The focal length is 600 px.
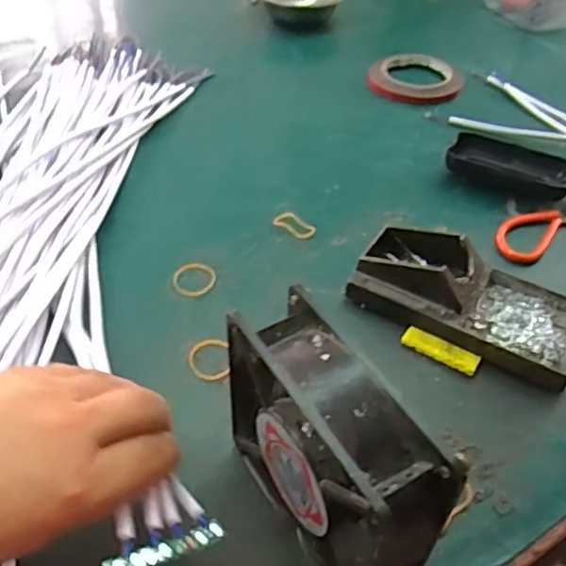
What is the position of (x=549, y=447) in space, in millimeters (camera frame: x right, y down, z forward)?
(162, 100, 363)

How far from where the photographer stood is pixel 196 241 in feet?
1.60

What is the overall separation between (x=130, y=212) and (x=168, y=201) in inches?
1.39

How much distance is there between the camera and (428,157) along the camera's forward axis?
1.953 ft

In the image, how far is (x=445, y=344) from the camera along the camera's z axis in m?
0.41

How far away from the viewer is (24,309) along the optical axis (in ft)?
1.31

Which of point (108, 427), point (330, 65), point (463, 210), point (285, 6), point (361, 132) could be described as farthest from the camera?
point (285, 6)

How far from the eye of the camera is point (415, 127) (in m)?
0.63

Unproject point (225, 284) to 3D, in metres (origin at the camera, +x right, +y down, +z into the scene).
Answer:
(-0.044, 0.001, 0.458)

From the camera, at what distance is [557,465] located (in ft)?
1.16

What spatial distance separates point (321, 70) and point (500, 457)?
21.04 inches

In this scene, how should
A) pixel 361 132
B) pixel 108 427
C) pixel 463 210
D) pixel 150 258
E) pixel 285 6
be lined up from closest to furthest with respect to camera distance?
pixel 108 427 → pixel 150 258 → pixel 463 210 → pixel 361 132 → pixel 285 6

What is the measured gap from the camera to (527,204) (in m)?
0.54

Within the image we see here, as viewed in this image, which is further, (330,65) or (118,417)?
(330,65)

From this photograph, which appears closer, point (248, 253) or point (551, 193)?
point (248, 253)

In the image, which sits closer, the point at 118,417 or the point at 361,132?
the point at 118,417

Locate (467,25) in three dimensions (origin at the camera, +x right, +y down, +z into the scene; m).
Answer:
(0.273, -0.380, 0.883)

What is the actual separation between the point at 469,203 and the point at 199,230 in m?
0.24

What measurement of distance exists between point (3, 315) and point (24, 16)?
642mm

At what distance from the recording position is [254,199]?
0.53m

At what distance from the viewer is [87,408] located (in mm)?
254

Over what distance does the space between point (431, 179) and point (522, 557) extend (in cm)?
35.3

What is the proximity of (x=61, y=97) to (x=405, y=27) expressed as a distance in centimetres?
51.8
